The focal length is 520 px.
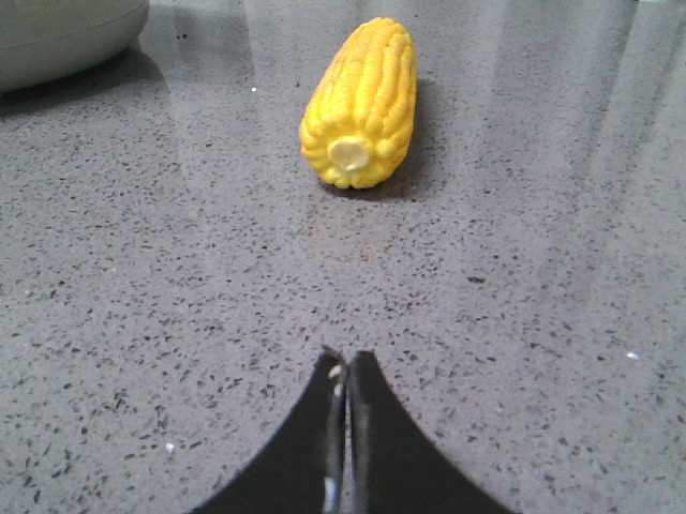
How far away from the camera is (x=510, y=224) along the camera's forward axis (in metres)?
0.228

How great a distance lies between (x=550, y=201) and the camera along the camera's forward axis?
0.796 ft

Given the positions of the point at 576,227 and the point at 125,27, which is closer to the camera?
the point at 576,227

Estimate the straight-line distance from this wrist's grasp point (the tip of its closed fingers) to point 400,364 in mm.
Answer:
53

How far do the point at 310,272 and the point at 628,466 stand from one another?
0.390 feet

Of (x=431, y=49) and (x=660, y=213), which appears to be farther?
(x=431, y=49)

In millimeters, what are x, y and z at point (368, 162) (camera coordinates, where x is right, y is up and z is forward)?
(9, 37, 229)

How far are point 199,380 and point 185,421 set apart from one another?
14mm

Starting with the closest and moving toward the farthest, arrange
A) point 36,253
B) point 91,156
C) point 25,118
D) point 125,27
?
point 36,253 < point 91,156 < point 25,118 < point 125,27

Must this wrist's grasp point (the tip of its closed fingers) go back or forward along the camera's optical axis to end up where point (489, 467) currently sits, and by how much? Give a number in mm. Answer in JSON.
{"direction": "forward", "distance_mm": 23}

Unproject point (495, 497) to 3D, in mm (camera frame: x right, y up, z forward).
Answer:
(38, -64, 134)

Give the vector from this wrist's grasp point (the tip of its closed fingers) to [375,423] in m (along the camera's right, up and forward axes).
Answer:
(0.004, 0.003, -0.033)

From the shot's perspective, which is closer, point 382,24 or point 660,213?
point 660,213

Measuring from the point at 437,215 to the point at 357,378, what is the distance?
0.144m

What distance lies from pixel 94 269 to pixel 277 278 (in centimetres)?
7.1

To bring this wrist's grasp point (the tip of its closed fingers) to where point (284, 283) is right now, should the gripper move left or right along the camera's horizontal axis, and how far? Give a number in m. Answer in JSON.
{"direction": "left", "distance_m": 0.024}

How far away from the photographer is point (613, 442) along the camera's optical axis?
147 mm

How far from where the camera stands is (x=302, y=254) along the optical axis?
21.1cm

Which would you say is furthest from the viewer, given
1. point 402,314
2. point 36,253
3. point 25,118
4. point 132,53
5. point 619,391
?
point 132,53

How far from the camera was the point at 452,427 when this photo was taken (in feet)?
0.491

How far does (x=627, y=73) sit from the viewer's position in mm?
374

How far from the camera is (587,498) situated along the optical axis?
134 mm

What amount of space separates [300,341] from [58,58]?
26.0cm

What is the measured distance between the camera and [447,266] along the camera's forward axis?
20.6 cm

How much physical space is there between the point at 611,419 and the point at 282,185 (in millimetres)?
167

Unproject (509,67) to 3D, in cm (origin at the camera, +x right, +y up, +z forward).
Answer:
(11.8, 12.9, 38.3)

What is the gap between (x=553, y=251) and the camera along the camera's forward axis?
21.4 cm
